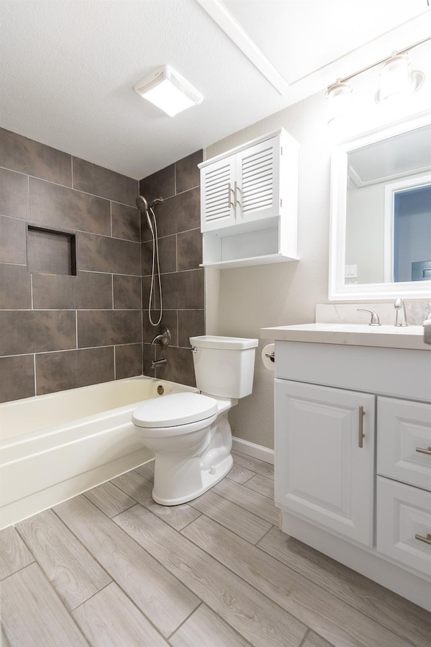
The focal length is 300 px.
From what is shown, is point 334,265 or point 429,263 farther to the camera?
point 334,265

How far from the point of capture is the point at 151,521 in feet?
4.50

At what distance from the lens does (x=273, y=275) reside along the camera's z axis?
6.18 ft

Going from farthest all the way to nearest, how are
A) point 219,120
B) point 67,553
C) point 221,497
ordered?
point 219,120
point 221,497
point 67,553

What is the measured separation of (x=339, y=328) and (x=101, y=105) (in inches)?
70.5

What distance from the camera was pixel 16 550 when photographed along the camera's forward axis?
47.6 inches

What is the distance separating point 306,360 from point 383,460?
1.28 ft

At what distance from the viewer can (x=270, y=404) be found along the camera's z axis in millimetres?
1922

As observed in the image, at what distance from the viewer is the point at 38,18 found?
121cm

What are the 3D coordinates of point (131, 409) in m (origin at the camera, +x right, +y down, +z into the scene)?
(-0.51, 0.52, 1.83)

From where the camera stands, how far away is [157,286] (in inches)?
100

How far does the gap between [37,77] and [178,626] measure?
7.78 ft

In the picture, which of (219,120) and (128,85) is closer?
(128,85)

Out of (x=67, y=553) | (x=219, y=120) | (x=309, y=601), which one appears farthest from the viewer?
(x=219, y=120)

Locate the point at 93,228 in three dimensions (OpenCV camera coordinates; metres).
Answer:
(-0.96, -0.75, 2.34)

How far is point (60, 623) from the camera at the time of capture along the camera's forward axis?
927 mm

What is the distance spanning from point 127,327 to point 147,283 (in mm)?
423

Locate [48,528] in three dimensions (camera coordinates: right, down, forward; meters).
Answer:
(-0.74, 0.92, 1.33)

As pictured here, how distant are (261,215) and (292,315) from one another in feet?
1.99

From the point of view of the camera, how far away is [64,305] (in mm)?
2205

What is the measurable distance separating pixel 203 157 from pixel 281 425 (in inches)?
76.4

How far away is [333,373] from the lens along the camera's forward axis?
1.04m

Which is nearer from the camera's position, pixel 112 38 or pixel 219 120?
pixel 112 38
